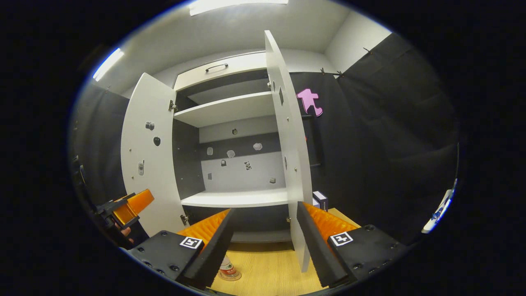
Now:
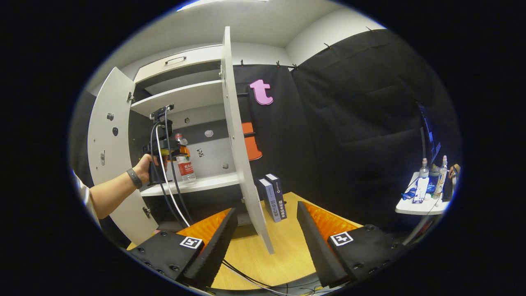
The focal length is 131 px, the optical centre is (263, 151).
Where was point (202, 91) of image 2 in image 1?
[251, 103]
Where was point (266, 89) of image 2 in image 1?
[315, 99]
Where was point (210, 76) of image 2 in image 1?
[257, 86]
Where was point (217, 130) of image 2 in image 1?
[266, 143]
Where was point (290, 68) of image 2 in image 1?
[335, 75]
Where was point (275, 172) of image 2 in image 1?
[324, 190]
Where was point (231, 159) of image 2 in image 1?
[280, 174]
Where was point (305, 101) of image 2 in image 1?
[354, 112]
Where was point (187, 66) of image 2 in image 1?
[231, 75]
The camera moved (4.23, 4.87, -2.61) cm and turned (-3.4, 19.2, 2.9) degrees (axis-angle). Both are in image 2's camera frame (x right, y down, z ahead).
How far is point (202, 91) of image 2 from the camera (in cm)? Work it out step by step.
Match in image 1: (251, 103)
Lens distortion: too large to triangulate
Depth by eye: about 47.8 cm
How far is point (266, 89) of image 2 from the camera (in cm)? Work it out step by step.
Match in image 1: (315, 99)
Lens distortion: too large to triangulate
Depth by eye: about 97.0 cm
